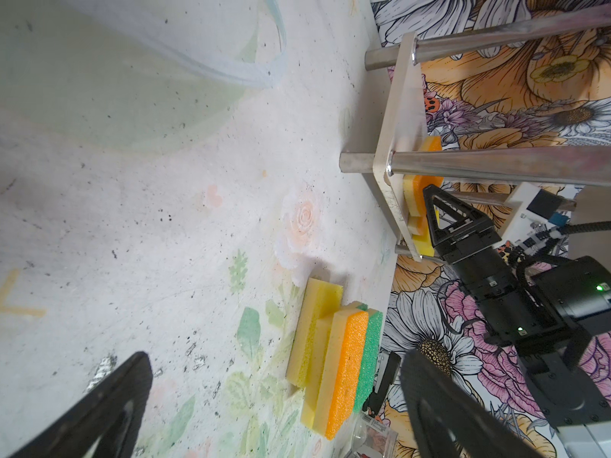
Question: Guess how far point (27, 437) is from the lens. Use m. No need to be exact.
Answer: 0.11 m

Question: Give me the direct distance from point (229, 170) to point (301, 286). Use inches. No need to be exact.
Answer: 7 in

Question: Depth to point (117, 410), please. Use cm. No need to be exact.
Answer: 7 cm

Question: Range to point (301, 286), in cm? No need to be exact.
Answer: 31 cm

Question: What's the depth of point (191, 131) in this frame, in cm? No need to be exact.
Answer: 16 cm

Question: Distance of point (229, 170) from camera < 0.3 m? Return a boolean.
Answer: True

